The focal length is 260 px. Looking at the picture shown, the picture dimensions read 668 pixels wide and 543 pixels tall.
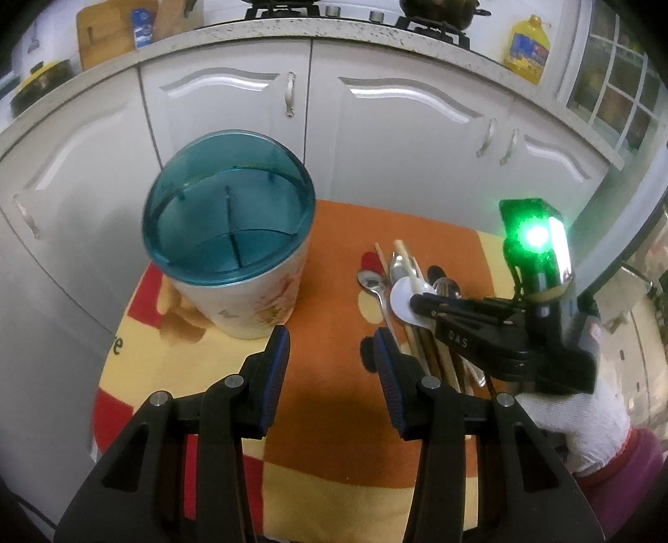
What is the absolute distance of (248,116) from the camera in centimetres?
49.6

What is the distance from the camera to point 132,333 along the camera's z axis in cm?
20.8

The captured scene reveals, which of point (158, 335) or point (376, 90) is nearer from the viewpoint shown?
point (158, 335)

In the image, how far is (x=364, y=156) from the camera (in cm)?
56.1

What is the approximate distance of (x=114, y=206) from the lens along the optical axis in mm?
460

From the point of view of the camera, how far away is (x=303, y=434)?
0.180m

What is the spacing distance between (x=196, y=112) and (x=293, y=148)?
0.273 meters

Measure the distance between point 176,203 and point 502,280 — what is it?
1.266 ft

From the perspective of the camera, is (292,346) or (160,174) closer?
(160,174)

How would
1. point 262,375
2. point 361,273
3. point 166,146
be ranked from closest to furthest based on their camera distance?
point 262,375 → point 361,273 → point 166,146

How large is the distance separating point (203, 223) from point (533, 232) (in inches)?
8.87

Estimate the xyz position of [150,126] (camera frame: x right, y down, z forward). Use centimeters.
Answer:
(-50.2, -41.0, 50.0)

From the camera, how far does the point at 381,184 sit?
61.9 cm

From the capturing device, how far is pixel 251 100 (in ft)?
1.512

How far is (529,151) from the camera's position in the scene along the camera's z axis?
0.441 metres

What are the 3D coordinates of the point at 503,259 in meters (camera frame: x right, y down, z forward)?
(0.261, -0.022, 0.324)

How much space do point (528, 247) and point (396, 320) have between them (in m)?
0.162

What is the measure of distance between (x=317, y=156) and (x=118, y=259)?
0.591 meters

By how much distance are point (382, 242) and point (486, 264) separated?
156 mm

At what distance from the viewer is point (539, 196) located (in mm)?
533

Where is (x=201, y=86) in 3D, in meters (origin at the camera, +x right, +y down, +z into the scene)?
(-0.298, -0.434, 0.422)

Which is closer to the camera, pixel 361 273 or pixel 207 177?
pixel 207 177

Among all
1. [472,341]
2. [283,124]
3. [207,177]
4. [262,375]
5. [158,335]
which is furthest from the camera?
[283,124]
